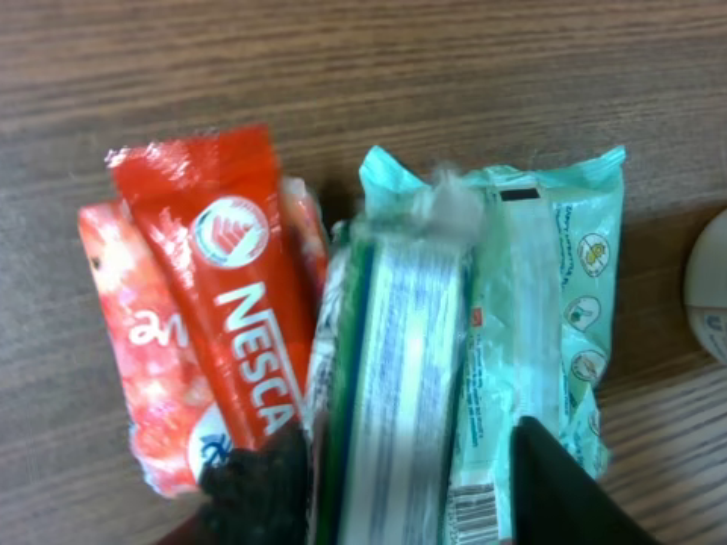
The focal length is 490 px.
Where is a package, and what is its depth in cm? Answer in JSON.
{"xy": [196, 182], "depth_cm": 10.1}
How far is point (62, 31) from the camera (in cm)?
12.9
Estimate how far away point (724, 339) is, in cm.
17.3
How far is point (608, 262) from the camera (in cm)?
14.9
